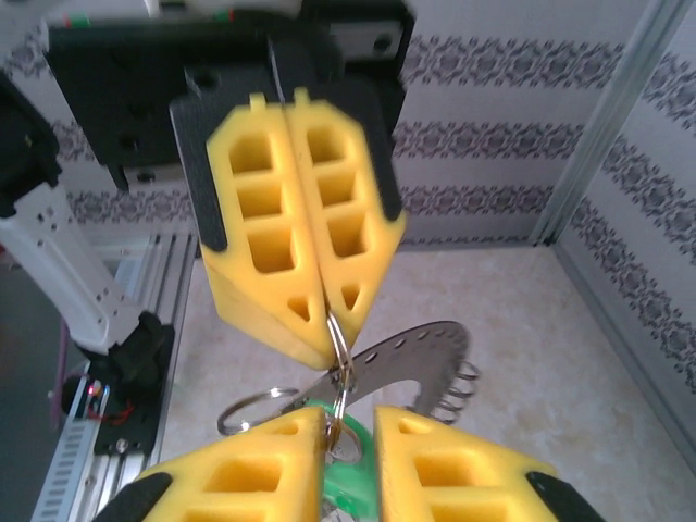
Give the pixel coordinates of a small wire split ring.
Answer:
(342, 346)

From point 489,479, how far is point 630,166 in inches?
32.24

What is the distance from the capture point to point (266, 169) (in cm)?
11.0

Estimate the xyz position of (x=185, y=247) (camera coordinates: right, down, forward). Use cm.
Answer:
(-30.6, -3.4, 80.4)

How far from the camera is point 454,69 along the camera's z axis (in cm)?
65.4

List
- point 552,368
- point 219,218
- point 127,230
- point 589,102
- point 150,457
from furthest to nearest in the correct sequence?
point 127,230, point 589,102, point 552,368, point 150,457, point 219,218

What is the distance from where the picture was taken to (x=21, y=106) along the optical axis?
343 millimetres

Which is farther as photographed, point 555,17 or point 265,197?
point 555,17

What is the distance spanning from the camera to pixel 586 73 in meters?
0.684

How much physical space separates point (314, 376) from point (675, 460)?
0.514 metres

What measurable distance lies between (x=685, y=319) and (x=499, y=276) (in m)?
0.286

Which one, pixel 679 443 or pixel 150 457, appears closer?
pixel 150 457

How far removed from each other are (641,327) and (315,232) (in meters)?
0.788

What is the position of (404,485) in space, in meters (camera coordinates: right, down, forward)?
(0.008, 0.032, 0.061)

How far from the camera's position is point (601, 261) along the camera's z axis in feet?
2.588

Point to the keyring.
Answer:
(430, 346)

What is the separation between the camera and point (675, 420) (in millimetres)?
622

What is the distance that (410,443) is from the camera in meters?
0.073

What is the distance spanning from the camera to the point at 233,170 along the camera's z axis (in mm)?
103
